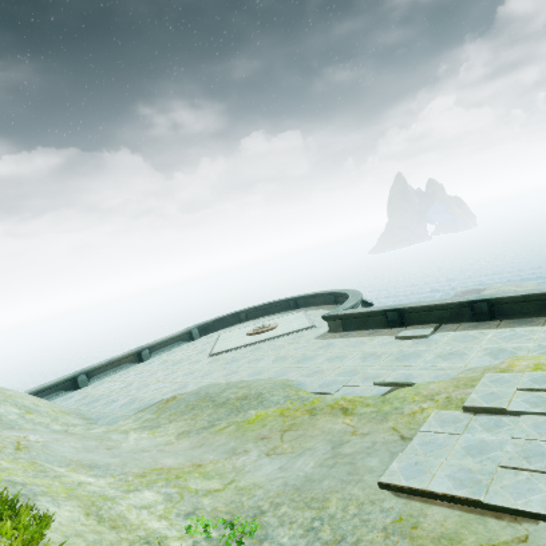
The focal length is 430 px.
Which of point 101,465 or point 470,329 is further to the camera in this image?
point 470,329

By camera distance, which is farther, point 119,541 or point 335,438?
point 335,438

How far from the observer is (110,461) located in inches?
368

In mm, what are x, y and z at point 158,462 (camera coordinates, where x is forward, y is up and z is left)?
(9229, -3936, 2312)

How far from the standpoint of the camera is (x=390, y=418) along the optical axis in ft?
29.0

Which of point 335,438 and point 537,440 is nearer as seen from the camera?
point 537,440

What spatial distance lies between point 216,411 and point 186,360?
36.7 feet

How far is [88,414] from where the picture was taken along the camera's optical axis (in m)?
18.2

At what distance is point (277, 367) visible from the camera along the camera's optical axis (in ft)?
56.2

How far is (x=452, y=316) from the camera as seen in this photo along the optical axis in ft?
53.3

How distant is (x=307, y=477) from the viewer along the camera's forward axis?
757cm

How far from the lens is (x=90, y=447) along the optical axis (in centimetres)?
1019

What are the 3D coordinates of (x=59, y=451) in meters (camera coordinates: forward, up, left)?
(9.48, -3.74, 4.39)

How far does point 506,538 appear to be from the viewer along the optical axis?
498 cm

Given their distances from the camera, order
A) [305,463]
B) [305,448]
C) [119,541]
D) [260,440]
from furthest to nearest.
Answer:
[260,440]
[305,448]
[305,463]
[119,541]

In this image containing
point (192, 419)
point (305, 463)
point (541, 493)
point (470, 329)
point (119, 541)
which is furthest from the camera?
point (470, 329)

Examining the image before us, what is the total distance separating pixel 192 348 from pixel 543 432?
21.8m

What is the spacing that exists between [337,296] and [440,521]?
21934 millimetres

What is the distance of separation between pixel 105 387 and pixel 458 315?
17.2 meters

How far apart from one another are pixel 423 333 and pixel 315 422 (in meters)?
7.50

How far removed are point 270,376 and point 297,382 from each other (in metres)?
2.14

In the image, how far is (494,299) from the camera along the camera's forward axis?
14.9m

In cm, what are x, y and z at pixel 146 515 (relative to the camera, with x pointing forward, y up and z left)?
(698, -379, 192)
